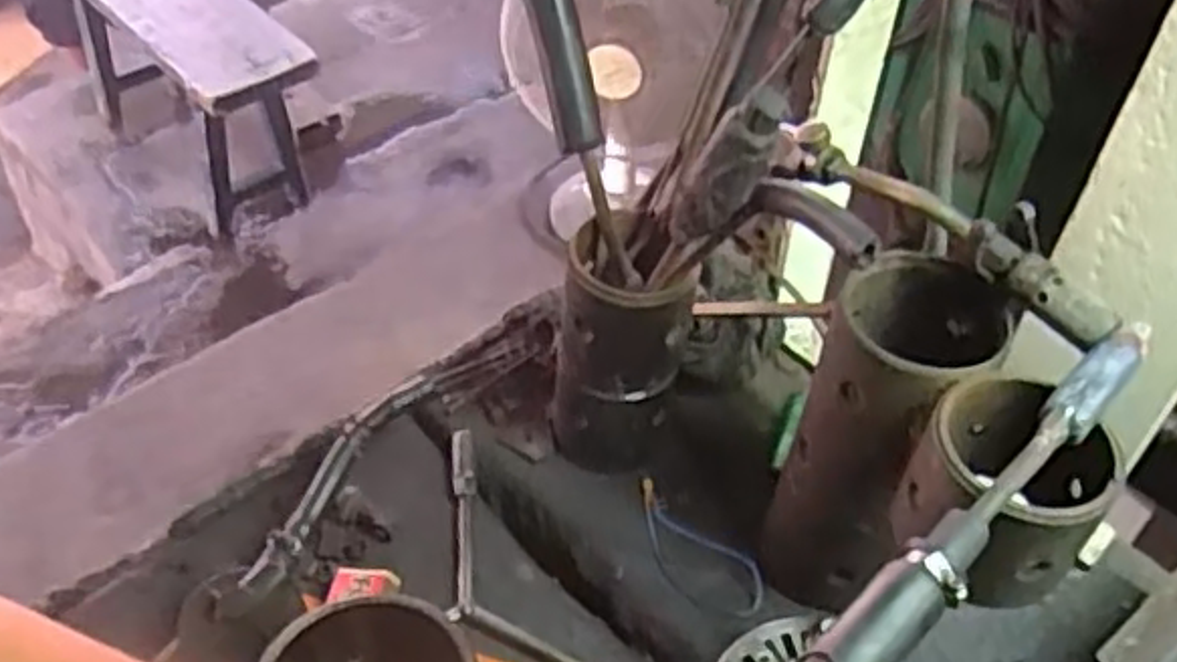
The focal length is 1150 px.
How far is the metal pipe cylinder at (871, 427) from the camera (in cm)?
66.4
